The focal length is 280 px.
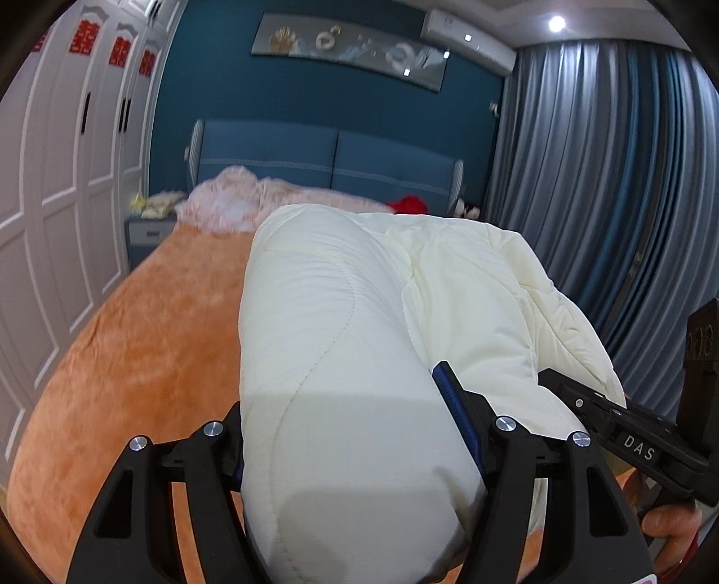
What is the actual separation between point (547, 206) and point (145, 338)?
2.167m

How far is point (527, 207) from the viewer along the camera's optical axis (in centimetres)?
168.9

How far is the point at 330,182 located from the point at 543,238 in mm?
1479

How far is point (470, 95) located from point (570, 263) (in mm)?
1547

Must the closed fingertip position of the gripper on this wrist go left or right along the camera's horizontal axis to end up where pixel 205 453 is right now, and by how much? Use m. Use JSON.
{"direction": "left", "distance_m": 0.044}

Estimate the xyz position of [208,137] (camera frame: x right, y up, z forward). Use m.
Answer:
(-0.977, 1.059, 1.361)

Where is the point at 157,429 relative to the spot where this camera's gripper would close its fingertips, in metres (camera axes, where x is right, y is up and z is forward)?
(-0.353, -0.185, 0.219)

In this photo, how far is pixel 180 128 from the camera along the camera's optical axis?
1.337 metres

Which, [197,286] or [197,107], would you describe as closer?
[197,286]

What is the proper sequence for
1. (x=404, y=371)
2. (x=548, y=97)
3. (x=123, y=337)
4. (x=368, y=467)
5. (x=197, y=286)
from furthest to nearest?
(x=548, y=97)
(x=197, y=286)
(x=123, y=337)
(x=404, y=371)
(x=368, y=467)

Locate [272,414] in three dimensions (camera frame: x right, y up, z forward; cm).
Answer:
(-2.8, -3.6, 8.2)

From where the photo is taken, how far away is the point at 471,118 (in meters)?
1.797

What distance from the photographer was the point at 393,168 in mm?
1756

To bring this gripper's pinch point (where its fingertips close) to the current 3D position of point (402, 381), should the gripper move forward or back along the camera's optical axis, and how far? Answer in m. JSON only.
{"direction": "back", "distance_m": 0.032}

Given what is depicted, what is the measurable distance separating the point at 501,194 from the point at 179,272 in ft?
7.431

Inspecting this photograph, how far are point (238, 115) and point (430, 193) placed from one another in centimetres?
146.0

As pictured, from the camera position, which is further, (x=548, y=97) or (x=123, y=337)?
(x=548, y=97)

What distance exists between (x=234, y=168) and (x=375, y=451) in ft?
5.681

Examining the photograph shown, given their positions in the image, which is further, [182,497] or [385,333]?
[182,497]

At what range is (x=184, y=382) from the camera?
1.512ft

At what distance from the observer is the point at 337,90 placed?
4.926ft

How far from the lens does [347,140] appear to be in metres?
1.639

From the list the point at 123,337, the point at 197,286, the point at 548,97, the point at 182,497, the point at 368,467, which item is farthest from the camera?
the point at 548,97

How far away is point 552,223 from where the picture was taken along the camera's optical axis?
1480 millimetres

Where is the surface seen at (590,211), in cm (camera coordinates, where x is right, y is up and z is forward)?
(136.6, 54.4, 117.2)

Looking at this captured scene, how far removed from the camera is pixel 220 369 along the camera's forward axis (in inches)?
20.66

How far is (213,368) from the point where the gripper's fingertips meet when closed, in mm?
510
